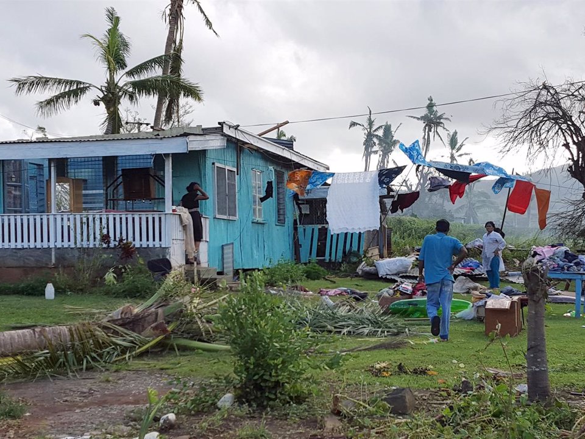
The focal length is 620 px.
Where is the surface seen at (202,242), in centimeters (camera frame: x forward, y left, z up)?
(1392, 201, -51)

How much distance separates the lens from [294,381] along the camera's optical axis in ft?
15.6

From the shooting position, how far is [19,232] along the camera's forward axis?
13.1m

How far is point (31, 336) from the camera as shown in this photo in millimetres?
7107

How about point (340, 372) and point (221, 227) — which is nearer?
point (340, 372)

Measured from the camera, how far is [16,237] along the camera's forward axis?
13150mm

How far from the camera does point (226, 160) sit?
15521 millimetres

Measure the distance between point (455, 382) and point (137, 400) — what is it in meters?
2.66

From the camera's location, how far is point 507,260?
57.7 ft

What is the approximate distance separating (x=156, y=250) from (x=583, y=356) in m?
8.63

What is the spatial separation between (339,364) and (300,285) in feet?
30.2

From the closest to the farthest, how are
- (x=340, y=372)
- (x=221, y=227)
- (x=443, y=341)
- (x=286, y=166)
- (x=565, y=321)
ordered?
(x=340, y=372) < (x=443, y=341) < (x=565, y=321) < (x=221, y=227) < (x=286, y=166)

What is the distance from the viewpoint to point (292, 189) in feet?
57.7

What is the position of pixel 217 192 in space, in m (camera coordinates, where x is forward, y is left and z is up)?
(15.01, 1.81, 0.65)

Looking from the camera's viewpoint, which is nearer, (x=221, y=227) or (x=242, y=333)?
(x=242, y=333)

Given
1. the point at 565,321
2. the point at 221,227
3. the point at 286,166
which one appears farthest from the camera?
the point at 286,166

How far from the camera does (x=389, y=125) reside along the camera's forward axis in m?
68.6

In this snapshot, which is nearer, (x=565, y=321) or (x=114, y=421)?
(x=114, y=421)

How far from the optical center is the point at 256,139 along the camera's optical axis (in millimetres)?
16375

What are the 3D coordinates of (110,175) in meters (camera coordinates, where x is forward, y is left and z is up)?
(14.84, 4.28, 1.04)

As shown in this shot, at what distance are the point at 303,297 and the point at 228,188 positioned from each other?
6.38 meters

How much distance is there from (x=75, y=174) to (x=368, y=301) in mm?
8121

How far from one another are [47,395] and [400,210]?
1387 cm
